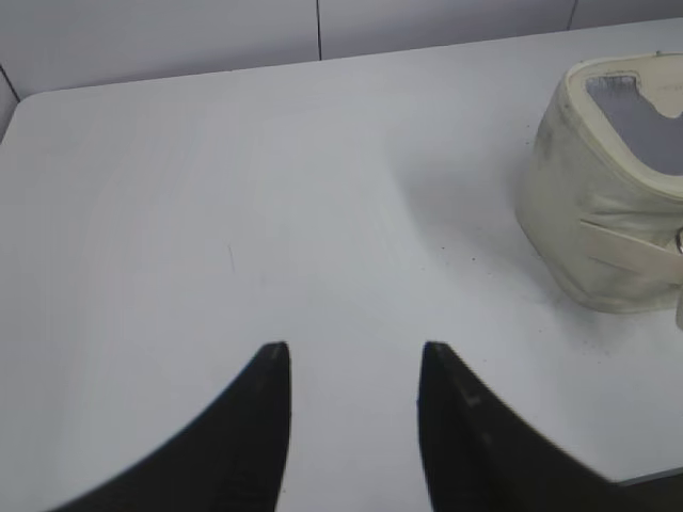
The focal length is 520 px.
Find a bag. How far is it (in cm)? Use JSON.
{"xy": [601, 203], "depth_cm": 35.2}
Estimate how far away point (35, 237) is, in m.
0.49
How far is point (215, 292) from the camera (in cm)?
44.1
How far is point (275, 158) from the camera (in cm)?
56.1
